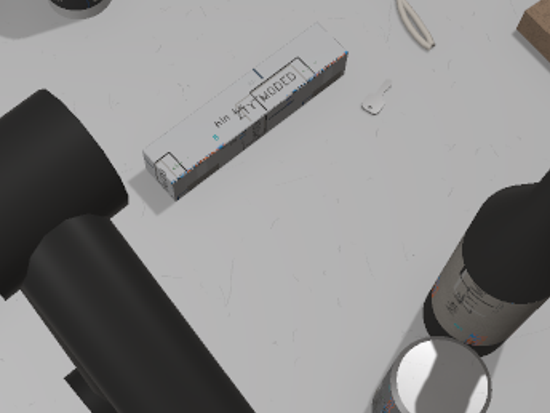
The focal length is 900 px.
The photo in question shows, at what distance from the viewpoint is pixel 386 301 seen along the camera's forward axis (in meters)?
0.80

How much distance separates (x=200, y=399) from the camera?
0.33 m

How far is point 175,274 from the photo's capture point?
80.4cm

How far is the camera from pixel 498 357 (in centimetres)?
78.3

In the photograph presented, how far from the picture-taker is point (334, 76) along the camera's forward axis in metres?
0.88
